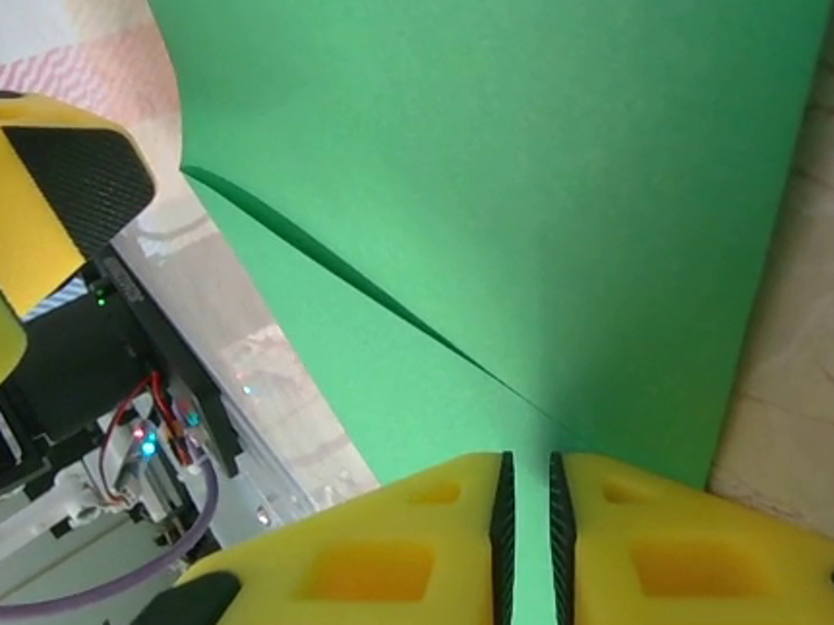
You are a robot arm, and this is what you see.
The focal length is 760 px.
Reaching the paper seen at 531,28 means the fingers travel 0.1 centimeters to the left, 5.8 centimeters up and 0.6 centimeters back.
